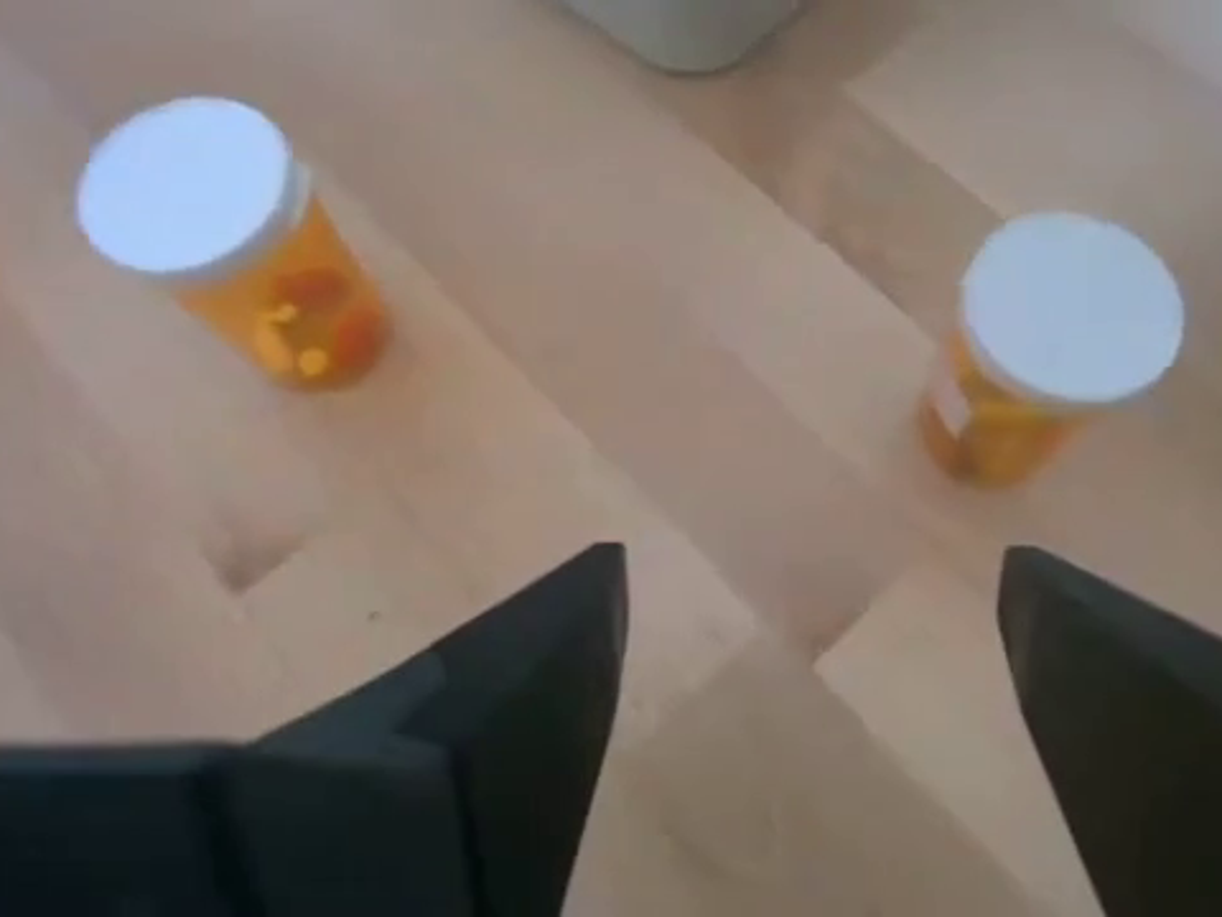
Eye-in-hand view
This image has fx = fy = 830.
Left or right: which direction should I push the white cap at pixel [1073, 301] to widen its gap from the photo's centre line?
right
If a person looks straight into the lens, is the white cap at pixel [1073, 301] on their left side relative to the bottle at pixel [199, 207]?
yes
